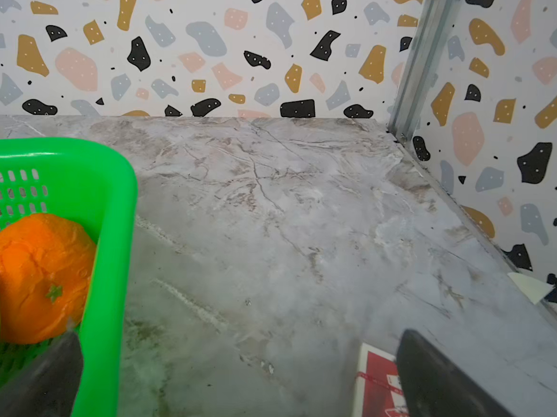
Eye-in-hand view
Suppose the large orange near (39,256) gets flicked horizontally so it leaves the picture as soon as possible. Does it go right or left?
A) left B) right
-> A
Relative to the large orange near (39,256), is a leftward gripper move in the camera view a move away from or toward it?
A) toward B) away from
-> A
